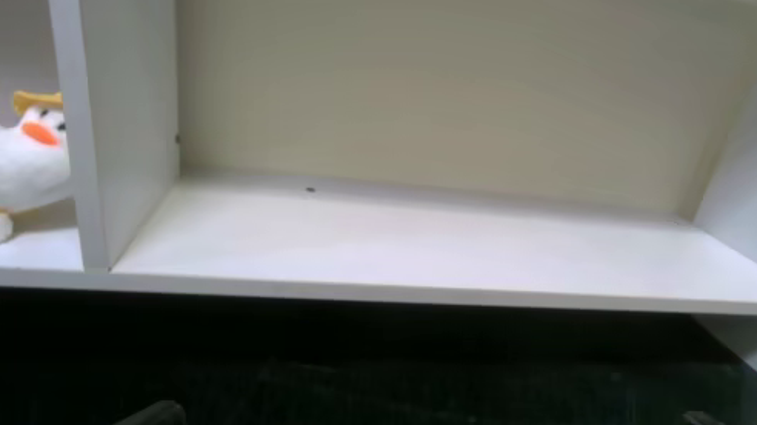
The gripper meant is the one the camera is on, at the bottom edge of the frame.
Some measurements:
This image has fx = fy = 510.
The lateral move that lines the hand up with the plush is 250 millimeters left.
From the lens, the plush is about 288 millimeters away.
